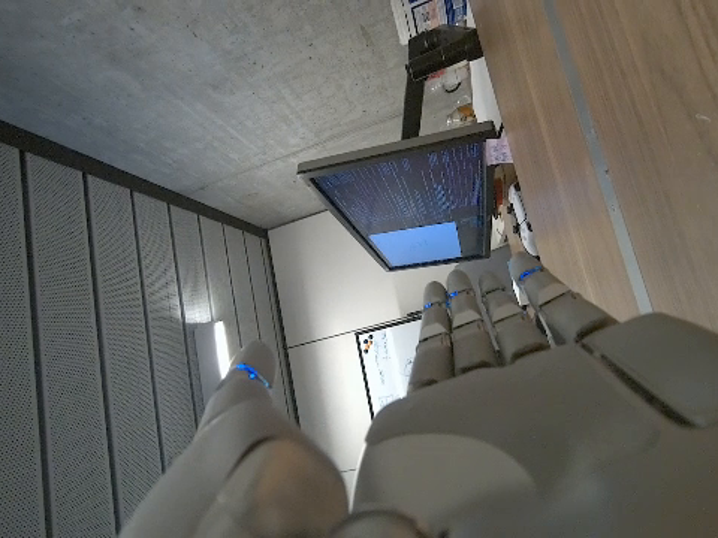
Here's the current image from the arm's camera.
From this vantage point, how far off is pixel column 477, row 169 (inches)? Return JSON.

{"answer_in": 25.2}

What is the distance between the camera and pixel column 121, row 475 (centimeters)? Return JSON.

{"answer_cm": 131.5}

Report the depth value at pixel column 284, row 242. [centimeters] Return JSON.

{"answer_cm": 260.5}

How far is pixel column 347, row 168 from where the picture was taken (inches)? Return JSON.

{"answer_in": 25.1}

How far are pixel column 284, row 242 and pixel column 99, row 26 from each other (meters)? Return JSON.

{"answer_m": 1.591}

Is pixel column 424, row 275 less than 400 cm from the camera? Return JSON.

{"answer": true}

